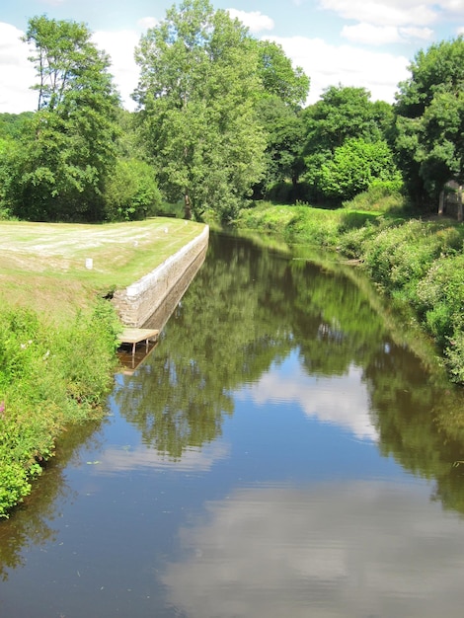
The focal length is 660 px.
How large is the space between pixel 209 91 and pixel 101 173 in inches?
774

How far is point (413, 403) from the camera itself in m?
15.8

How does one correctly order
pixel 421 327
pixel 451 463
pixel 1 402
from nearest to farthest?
pixel 1 402, pixel 451 463, pixel 421 327

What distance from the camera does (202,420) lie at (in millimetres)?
13539

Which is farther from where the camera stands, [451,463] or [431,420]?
[431,420]

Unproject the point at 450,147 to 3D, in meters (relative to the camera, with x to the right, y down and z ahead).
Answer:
(12.05, -8.90, 36.16)

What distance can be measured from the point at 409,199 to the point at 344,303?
24.5 meters

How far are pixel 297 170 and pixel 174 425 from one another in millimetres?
62814

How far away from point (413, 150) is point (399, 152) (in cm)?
218

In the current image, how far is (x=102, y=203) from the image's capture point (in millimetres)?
43844

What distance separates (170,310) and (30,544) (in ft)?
55.5

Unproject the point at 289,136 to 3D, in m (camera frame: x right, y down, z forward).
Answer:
(6.34, -18.91, 72.00)

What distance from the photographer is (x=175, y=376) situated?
53.9 feet

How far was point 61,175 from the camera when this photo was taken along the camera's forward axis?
125 ft

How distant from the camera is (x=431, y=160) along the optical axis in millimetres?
37469

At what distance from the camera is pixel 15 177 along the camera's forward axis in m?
38.6

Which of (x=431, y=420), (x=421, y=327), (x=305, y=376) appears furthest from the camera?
(x=421, y=327)

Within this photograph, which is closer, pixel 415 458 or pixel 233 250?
pixel 415 458

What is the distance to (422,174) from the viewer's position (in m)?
39.5

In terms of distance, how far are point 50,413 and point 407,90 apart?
38.8 metres

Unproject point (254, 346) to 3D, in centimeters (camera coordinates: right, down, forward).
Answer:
(70, 117, 2070)

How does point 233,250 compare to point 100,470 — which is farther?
point 233,250

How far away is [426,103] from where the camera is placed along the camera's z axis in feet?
139
